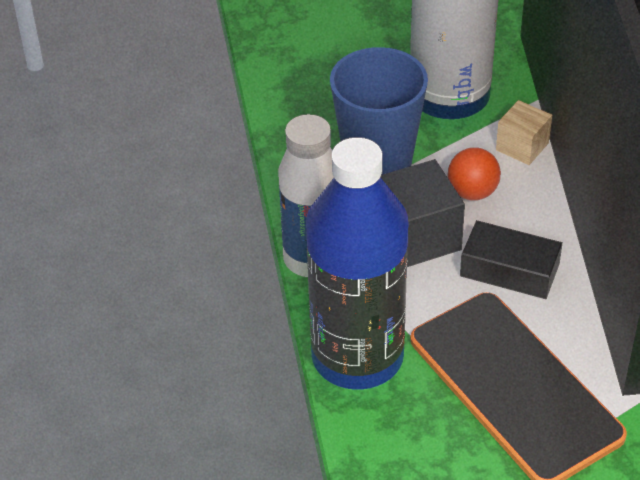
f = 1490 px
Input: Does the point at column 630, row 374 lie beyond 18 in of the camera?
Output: Yes
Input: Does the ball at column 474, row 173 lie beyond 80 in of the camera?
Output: No
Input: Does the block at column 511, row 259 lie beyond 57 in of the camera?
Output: No
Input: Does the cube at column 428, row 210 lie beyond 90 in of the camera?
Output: No
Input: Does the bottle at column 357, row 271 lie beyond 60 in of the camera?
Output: No
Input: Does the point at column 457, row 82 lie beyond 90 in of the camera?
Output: No
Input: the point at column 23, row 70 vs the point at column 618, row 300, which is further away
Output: point at column 23, row 70
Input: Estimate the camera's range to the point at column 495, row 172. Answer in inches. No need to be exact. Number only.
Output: 43
